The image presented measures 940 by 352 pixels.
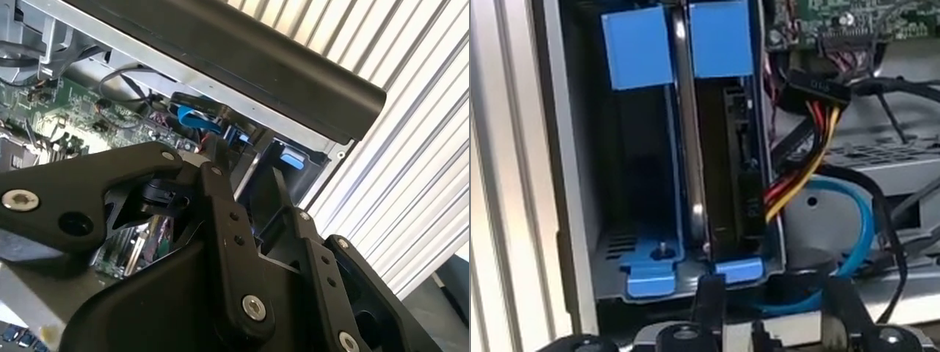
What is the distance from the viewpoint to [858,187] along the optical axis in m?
0.25

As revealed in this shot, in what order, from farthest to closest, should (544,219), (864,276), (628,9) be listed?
(544,219) → (864,276) → (628,9)

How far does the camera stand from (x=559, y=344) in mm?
113

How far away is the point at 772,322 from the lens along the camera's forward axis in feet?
0.66

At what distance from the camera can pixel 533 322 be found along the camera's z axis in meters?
0.37

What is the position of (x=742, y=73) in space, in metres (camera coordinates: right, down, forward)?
(0.013, -0.036, 0.201)

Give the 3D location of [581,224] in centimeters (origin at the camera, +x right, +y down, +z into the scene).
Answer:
(-4.0, 1.5, 19.3)

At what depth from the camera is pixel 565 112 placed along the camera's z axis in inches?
7.29

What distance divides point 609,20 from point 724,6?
3.9 cm

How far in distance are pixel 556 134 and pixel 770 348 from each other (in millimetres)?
95

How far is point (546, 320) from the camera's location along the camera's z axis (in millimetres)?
372

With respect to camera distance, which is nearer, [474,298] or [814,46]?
[814,46]

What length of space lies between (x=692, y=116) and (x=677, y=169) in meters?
0.04

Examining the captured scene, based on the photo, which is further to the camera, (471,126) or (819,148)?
(471,126)

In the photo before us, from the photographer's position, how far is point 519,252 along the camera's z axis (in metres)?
0.36

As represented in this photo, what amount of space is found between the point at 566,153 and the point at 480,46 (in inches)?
7.64

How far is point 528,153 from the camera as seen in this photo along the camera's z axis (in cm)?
35.7

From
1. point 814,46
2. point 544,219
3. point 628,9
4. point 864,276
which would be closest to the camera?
point 628,9

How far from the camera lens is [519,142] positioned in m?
0.36

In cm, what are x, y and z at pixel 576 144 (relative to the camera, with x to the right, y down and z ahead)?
(-4.2, -1.1, 19.3)

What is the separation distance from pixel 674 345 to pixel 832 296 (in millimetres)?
53

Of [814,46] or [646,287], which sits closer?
[646,287]
